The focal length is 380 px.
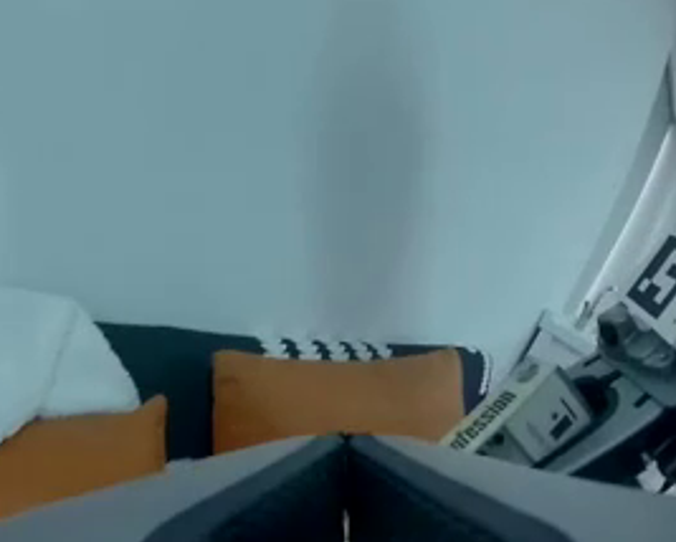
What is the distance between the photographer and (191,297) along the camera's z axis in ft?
1.601

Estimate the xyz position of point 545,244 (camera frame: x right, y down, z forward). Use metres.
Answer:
(0.643, -0.078, 1.100)

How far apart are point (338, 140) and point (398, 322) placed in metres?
0.423

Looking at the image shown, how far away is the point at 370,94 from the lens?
51.8cm

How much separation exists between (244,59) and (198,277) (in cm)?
27.8

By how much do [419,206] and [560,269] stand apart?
901 mm

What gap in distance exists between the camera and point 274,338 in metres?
0.596

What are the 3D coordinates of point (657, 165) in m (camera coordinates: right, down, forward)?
(2.398, -0.761, 2.326)

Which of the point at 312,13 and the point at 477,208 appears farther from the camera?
the point at 477,208

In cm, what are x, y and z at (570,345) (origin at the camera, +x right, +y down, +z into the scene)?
(85.4, 28.1, 127.7)

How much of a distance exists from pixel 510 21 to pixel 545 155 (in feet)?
1.255

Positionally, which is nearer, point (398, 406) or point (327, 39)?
point (327, 39)

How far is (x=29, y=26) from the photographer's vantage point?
25.1 centimetres

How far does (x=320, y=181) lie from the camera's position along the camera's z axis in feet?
1.752

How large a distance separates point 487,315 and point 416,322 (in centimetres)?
32.4

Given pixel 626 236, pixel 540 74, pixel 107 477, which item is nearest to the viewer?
pixel 107 477

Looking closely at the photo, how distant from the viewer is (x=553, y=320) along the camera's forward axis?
133.6 centimetres

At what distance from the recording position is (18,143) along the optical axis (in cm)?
29.2

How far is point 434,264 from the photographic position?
783mm

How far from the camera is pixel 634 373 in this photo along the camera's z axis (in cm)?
20.3

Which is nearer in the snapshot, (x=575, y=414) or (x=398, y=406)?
(x=575, y=414)

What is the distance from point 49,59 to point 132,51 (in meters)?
0.082

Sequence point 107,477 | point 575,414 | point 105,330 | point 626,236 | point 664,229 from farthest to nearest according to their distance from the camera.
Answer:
1. point 664,229
2. point 626,236
3. point 105,330
4. point 107,477
5. point 575,414
